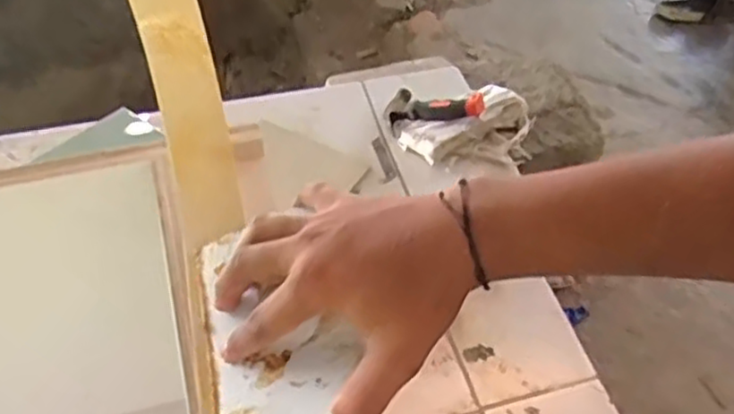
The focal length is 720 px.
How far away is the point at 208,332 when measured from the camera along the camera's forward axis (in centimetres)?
42.7

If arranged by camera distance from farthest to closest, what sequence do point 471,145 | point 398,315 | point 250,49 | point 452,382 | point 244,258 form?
1. point 250,49
2. point 471,145
3. point 452,382
4. point 244,258
5. point 398,315

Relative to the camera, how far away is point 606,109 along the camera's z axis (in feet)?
5.632

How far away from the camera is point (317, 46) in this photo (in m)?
2.343

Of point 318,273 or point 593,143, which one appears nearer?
point 318,273

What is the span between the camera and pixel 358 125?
3.716ft

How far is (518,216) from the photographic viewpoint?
350 millimetres

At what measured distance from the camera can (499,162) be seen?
3.589ft

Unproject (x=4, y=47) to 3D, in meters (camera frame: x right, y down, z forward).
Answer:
(-1.191, -0.523, 2.362)

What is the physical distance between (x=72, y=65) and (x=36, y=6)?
0.235m

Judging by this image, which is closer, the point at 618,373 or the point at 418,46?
the point at 618,373

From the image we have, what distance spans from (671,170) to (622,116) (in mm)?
1471

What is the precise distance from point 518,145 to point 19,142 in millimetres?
772

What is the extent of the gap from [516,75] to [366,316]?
0.972 m

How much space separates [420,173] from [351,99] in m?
0.192

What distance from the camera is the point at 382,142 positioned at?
3.615ft

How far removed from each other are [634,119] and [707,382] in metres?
0.774

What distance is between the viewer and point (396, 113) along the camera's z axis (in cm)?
112.6

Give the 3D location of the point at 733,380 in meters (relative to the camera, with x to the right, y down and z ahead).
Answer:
(0.582, 0.275, 1.139)

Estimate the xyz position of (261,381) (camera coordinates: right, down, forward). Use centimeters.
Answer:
(-5.8, 9.5, 39.3)

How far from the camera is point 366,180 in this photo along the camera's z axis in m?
1.063

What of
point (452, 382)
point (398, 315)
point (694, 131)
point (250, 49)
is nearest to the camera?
point (398, 315)
